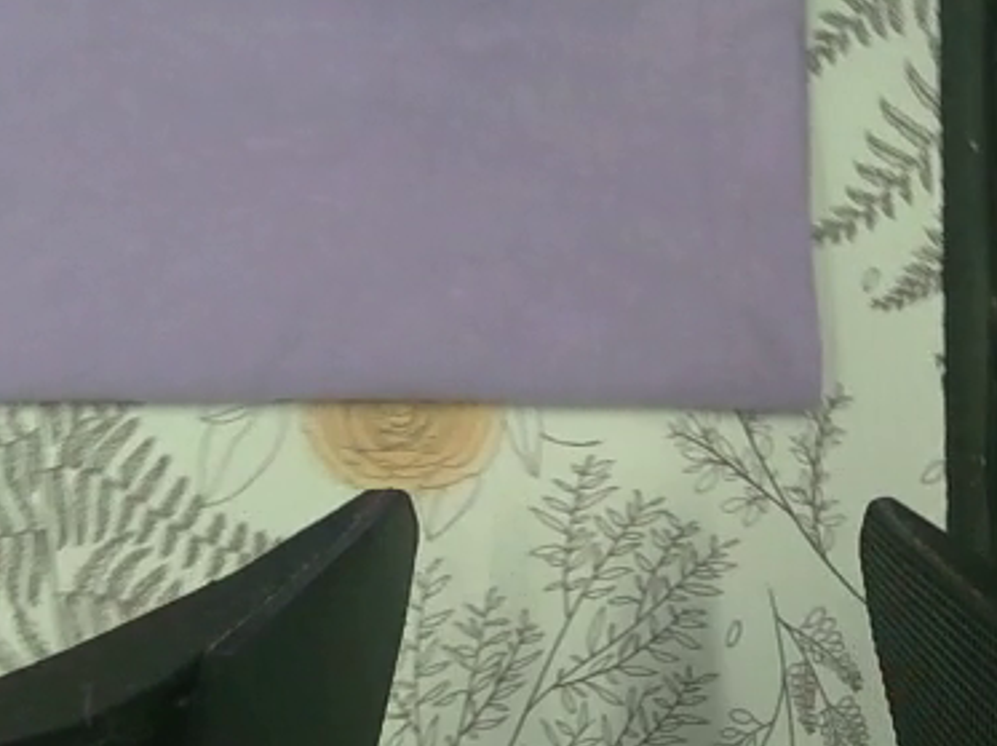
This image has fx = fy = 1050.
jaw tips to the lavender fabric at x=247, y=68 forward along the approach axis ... 105 millimetres.
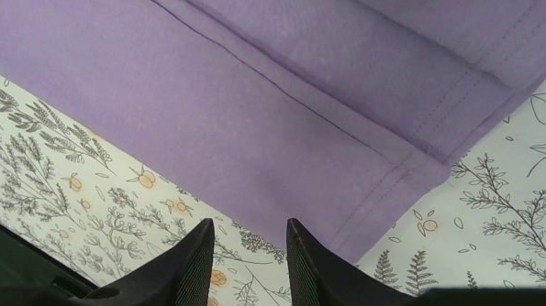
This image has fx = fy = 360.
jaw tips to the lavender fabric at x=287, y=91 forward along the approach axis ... 72 millimetres.
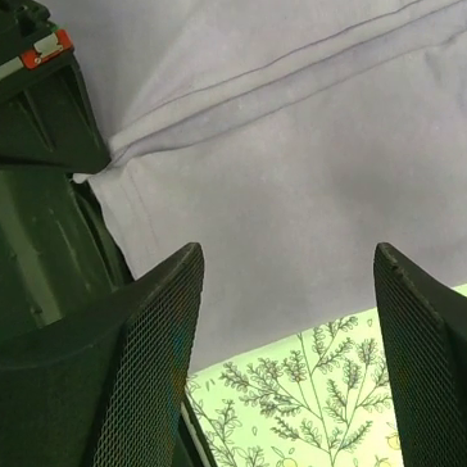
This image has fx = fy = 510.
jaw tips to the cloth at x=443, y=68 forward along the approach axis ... 116 millimetres.
